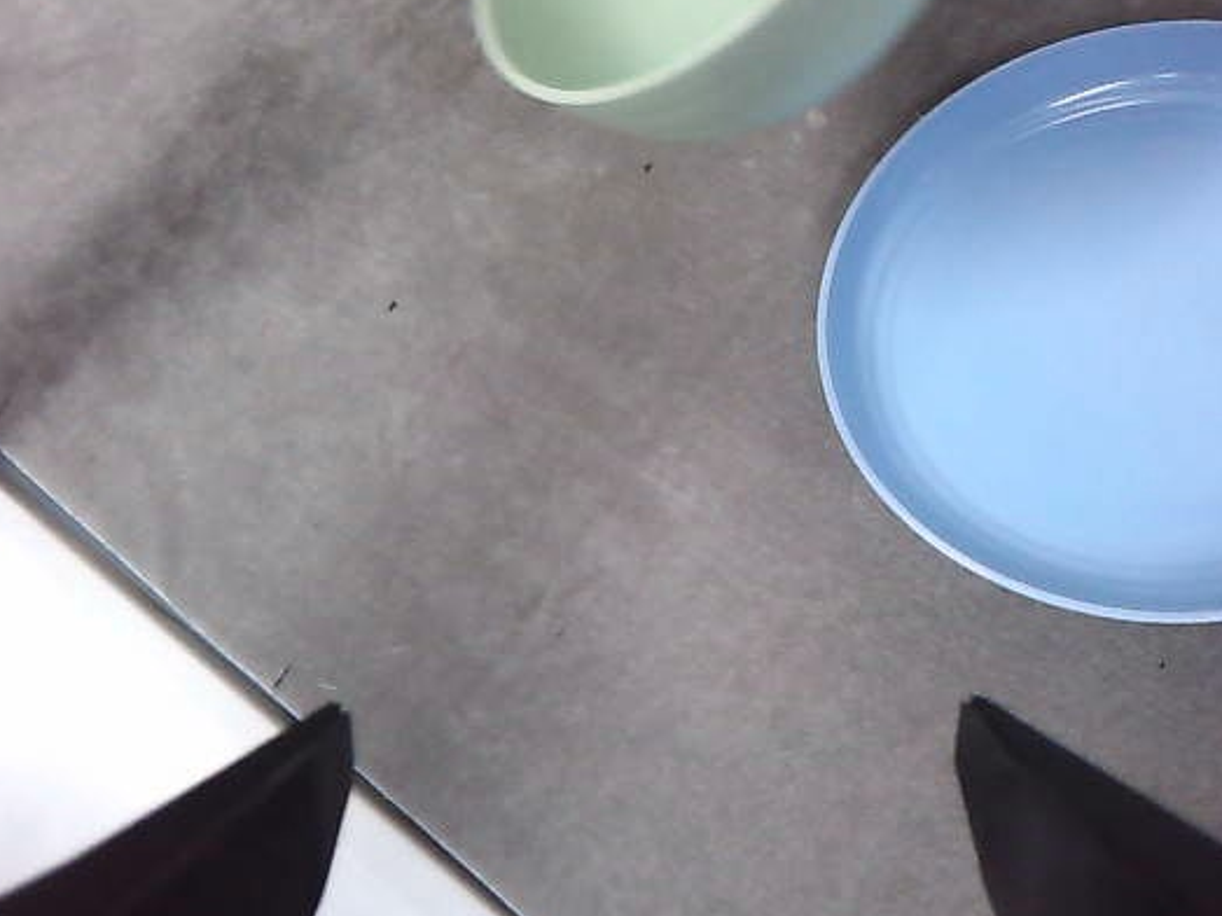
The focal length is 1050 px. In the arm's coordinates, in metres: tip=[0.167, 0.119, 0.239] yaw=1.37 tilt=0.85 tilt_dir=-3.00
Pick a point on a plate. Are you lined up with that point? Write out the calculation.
Plate: at (1127, 321)
Spot straight below the gripper: (917, 872)
Offset right in the picture ≈ 0.083 m
Offset up in the picture ≈ 0.167 m
Picture right, in the arm's axes = (cos(yaw), sin(yaw)) = (cos(1.37), sin(1.37)) = (0.199, 0.980)
Picture up, in the arm's axes = (-sin(yaw), cos(yaw)) = (-0.980, 0.199)
Move = offset right × picture right + offset up × picture up = 0.083 × (0.199, 0.980) + 0.167 × (-0.980, 0.199) = (-0.147, 0.115) m
New position = tip + move = (0.167, 0.119) + (-0.147, 0.115) = (0.020, 0.234) m
Length of the move = √((-0.147)² + 0.115²) = 0.187 m
Lined up (within 0.02 m)? 0.187 ≥ 0.02, so no
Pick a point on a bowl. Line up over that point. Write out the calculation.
Bowl: at (692, 17)
Spot straight below the gripper: (917, 872)
Offset right in the picture ≈ -0.038 m
Offset up in the picture ≈ 0.263 m
Picture right, in the arm's axes = (cos(yaw), sin(yaw)) = (cos(1.37), sin(1.37)) = (0.199, 0.980)
Picture up, in the arm's axes = (-sin(yaw), cos(yaw)) = (-0.980, 0.199)
Move = offset right × picture right + offset up × picture up = -0.038 × (0.199, 0.980) + 0.263 × (-0.980, 0.199) = (-0.265, 0.015) m
New position = tip + move = (0.167, 0.119) + (-0.265, 0.015) = (-0.098, 0.134) m
Length of the move = √((-0.265)² + 0.015²) = 0.265 m
Lined up before the move (within 0.02 m)? 0.265 ≥ 0.02, so no
